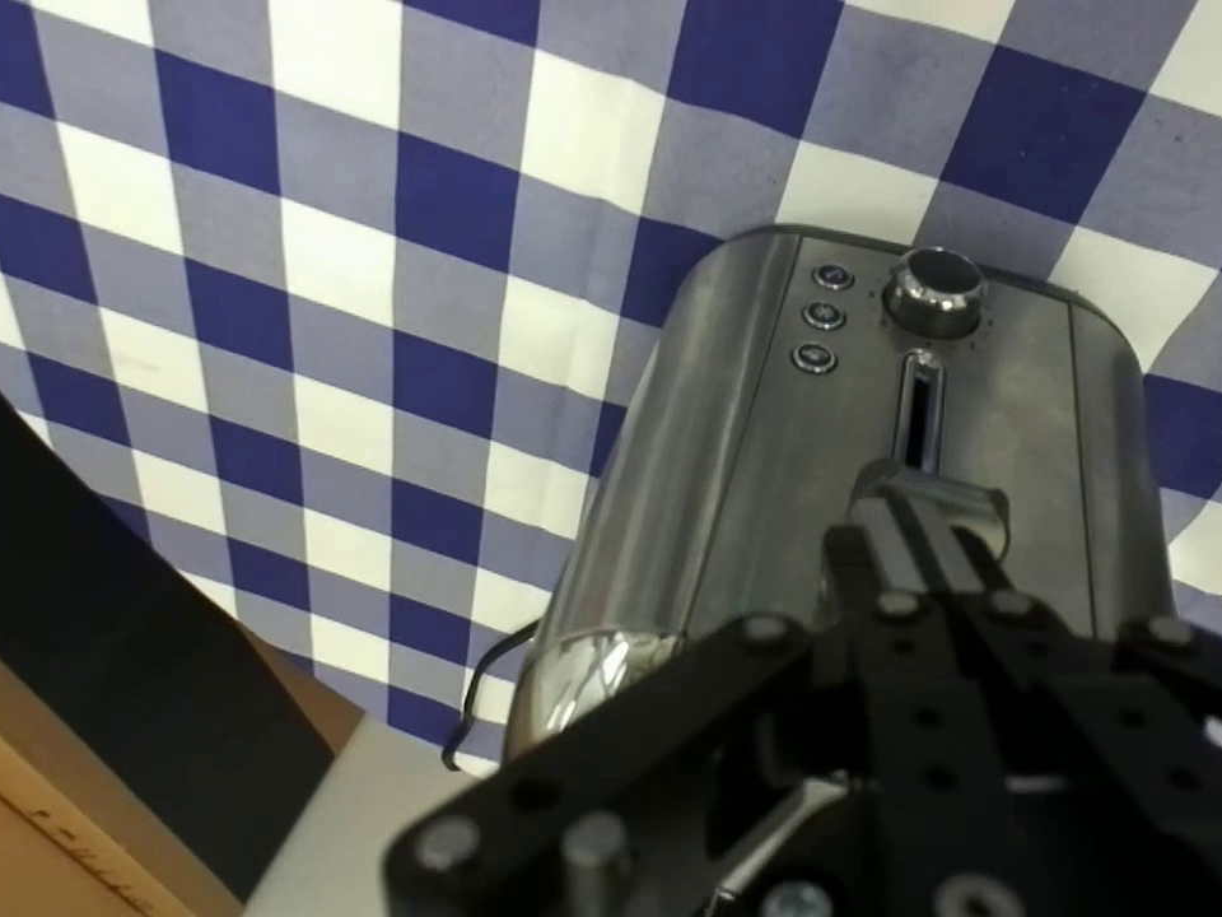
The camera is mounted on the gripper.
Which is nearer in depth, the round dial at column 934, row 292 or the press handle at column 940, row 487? The press handle
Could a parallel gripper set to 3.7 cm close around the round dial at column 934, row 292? Yes
